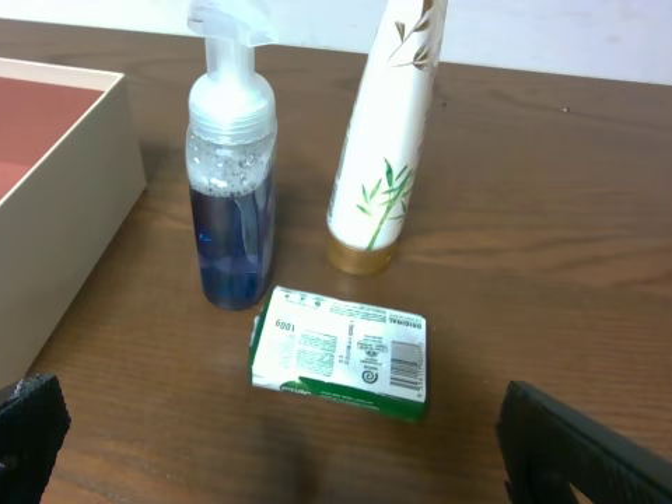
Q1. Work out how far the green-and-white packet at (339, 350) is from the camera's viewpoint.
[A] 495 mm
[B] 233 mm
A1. [B]

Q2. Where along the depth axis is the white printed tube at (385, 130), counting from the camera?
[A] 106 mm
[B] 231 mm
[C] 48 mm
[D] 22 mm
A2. [B]

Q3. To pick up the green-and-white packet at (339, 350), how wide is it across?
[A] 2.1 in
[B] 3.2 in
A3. [A]

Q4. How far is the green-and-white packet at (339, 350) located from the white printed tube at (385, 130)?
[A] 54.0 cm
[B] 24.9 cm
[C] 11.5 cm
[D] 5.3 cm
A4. [C]

